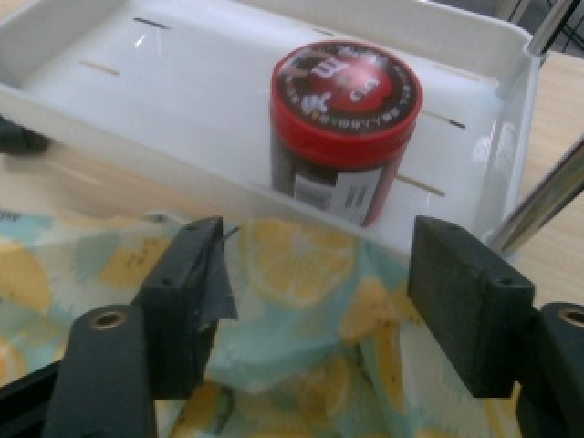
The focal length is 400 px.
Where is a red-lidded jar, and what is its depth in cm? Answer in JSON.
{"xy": [345, 103], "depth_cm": 16.1}
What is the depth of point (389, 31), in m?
0.305
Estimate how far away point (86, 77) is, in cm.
28.0
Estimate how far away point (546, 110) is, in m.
0.332
